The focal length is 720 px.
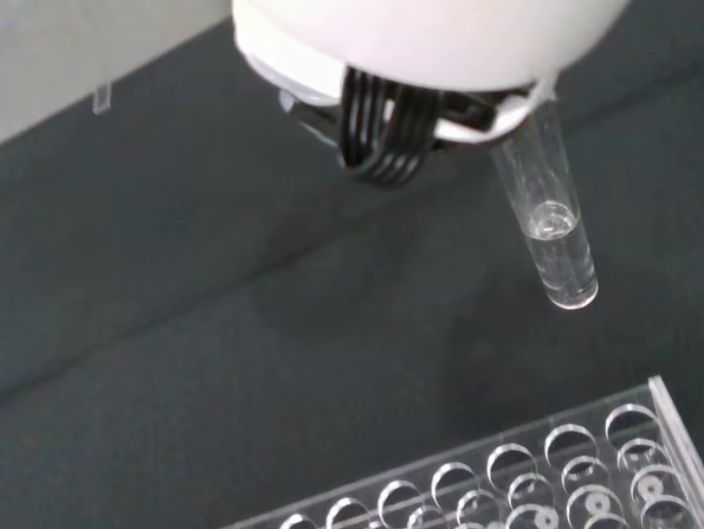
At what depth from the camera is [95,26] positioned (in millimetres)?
711

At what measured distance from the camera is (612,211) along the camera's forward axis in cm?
42.0

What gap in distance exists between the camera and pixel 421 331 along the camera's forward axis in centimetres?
42.5

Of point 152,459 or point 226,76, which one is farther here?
point 226,76

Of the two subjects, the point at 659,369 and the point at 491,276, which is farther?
the point at 491,276

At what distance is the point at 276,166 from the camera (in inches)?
22.19

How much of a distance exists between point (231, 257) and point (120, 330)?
0.320 ft

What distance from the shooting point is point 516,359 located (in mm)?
392

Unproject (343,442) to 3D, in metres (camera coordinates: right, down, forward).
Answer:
(-0.005, 0.100, 0.406)

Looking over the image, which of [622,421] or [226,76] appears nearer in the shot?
[622,421]

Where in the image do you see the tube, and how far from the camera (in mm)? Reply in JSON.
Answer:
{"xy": [549, 226], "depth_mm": 291}

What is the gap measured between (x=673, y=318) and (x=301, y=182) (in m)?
0.279

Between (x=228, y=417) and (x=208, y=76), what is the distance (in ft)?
1.170

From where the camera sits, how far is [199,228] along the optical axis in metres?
0.558

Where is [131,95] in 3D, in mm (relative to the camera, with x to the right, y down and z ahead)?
(-214, -165, 709)

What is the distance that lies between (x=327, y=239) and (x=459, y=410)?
0.163 m

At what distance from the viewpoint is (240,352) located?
472 mm

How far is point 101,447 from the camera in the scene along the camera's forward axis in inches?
18.70
